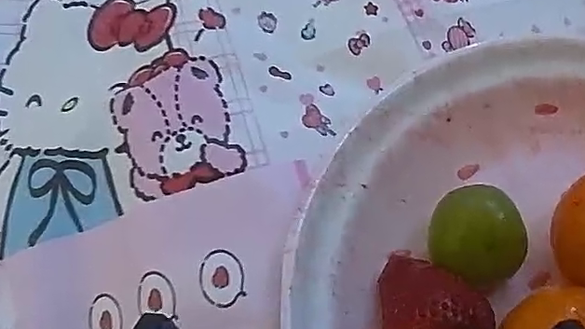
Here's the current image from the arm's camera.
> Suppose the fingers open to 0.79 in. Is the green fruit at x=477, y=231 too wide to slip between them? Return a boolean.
True
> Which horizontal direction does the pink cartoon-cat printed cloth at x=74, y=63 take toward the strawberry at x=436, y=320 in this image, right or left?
Right.
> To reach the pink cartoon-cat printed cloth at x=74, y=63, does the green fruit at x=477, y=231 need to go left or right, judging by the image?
Left.
